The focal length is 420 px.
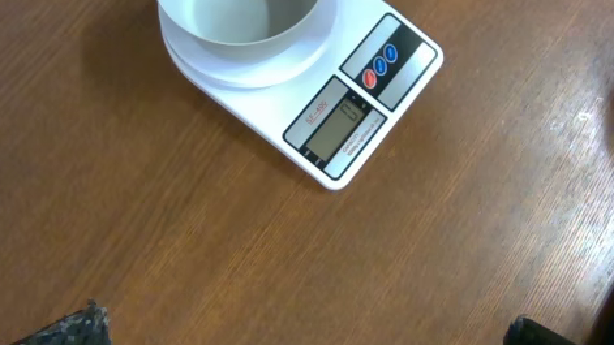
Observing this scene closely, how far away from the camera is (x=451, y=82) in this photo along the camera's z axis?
364mm

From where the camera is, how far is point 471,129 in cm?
35.3

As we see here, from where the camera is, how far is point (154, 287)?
0.320m

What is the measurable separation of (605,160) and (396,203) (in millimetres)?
181

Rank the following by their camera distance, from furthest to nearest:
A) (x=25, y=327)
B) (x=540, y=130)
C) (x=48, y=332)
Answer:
(x=540, y=130) > (x=25, y=327) > (x=48, y=332)

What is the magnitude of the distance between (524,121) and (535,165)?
0.039 metres

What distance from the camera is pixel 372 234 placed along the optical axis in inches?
13.01

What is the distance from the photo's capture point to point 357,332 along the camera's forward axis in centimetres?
31.2

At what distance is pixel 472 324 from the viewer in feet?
1.029

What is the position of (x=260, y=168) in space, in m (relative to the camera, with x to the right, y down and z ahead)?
(-0.038, -0.003, 0.343)

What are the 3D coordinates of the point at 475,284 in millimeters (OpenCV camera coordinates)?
(130, 87, 321)

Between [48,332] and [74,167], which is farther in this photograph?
[74,167]

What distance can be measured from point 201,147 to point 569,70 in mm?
323

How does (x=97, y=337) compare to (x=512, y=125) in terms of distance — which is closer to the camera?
(x=97, y=337)

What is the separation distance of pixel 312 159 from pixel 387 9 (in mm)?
144

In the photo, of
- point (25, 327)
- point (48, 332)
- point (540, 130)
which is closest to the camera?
point (48, 332)

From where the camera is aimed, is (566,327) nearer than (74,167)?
Yes

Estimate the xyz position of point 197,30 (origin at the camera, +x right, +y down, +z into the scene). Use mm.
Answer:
(-83, -107, 325)

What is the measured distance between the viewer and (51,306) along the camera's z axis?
1.036 feet

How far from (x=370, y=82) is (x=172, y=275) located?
21.7cm

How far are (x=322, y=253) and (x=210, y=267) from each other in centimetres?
8.7

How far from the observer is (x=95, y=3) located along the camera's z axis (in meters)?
0.382

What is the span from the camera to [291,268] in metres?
0.324
